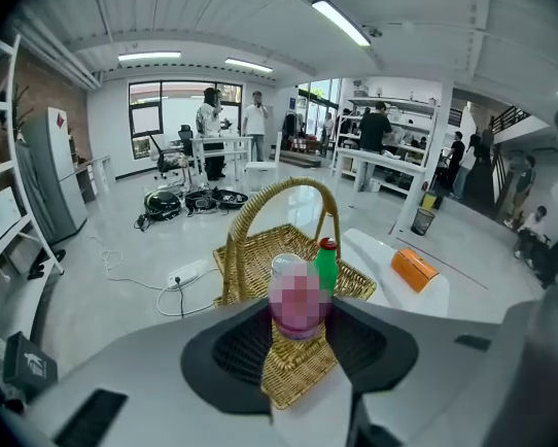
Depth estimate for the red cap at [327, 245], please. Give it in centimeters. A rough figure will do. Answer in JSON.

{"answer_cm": 16}

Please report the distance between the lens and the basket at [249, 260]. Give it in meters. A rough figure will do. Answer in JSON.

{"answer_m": 0.27}

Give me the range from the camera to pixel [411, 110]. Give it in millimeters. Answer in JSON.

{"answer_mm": 2006}

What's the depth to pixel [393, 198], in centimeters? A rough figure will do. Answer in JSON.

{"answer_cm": 246}

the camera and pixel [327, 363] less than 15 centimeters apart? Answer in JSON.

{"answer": false}

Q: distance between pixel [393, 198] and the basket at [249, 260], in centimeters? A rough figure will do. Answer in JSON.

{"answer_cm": 317}

